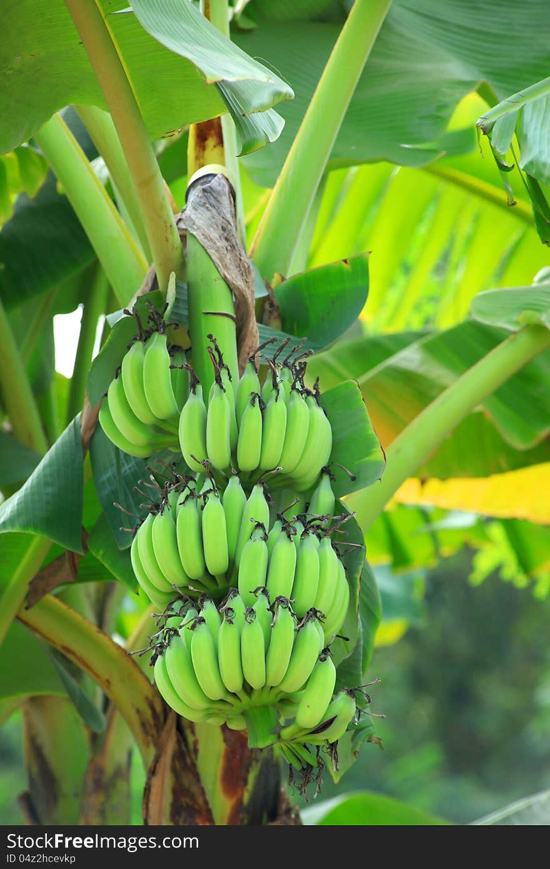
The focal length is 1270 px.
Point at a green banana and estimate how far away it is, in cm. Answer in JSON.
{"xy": [194, 427], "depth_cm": 151.6}
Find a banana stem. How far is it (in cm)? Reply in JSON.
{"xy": [94, 209], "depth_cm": 188.1}
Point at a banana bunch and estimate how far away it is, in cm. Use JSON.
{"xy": [240, 549], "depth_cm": 148.3}
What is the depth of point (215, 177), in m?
1.699
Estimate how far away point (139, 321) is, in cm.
157.6
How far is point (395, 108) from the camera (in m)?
2.233
